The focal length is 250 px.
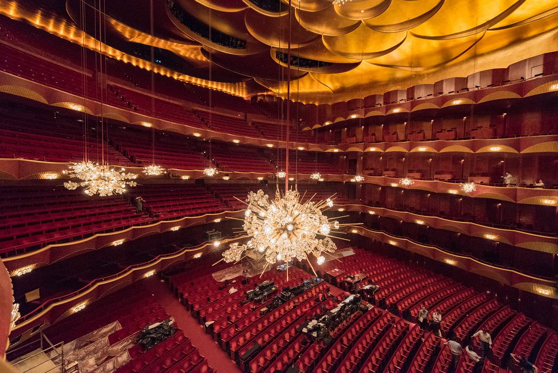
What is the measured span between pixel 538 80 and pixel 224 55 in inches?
537

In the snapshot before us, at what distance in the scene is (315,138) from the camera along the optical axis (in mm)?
19812

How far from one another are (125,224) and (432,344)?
10.6m

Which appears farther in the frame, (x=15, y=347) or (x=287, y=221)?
(x=15, y=347)

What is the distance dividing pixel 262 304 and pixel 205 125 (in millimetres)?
10499

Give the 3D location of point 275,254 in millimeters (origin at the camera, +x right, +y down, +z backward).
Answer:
(-58, 1115, -4039)

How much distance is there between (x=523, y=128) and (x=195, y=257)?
1601 cm

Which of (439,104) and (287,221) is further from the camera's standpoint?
(439,104)

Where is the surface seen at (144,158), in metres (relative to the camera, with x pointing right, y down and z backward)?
(-6.11, -1.25, -11.13)

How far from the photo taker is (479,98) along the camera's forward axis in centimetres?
1101

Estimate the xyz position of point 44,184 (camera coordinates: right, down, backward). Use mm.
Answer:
(-8997, -94, -9445)

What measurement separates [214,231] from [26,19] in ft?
38.8

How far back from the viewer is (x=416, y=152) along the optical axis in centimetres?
1461

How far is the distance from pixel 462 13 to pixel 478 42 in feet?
7.78

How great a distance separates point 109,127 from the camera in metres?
11.9

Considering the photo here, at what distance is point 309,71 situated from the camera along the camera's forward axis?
14688mm

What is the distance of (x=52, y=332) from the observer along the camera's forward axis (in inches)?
290

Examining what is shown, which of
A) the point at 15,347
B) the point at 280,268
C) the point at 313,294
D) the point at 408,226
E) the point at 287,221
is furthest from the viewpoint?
the point at 408,226

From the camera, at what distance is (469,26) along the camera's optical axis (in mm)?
10922

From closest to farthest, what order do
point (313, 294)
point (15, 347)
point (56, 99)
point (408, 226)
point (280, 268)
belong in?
point (15, 347), point (56, 99), point (313, 294), point (280, 268), point (408, 226)

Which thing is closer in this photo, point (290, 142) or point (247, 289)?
point (247, 289)

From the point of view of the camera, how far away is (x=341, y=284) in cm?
1145

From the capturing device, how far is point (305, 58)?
14617 mm
